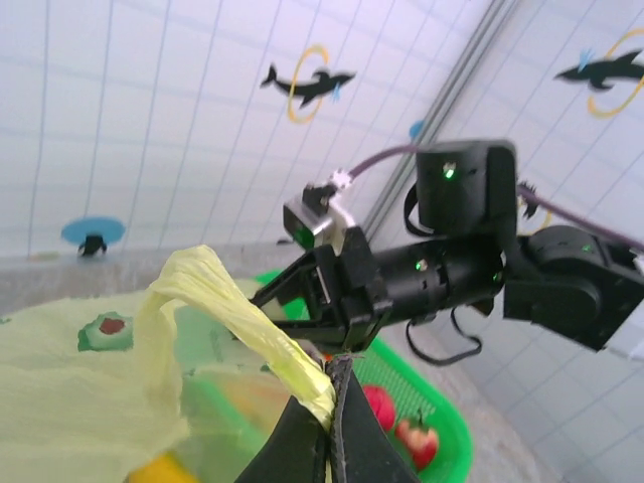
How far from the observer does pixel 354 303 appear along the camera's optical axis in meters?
0.251

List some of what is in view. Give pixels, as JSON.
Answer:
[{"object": "twisted handle strip", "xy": [252, 327]}]

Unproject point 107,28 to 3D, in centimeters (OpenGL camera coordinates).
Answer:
(-25.0, 25.1, -45.6)

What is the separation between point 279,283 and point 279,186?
515mm

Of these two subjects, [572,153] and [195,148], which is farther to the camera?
[572,153]

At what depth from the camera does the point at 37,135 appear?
0.490 metres

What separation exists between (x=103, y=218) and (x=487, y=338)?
2.497 ft

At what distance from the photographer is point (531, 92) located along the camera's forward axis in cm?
73.7

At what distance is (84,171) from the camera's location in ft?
1.808

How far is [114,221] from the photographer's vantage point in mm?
630

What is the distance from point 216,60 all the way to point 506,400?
2.687ft

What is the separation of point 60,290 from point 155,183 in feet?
0.674

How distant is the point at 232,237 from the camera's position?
802 mm

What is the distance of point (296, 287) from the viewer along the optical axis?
293mm

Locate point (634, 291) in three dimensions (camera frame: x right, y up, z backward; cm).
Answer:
(19.1, -2.9, -23.8)

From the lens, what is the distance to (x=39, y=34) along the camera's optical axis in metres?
0.428

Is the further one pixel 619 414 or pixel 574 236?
pixel 619 414
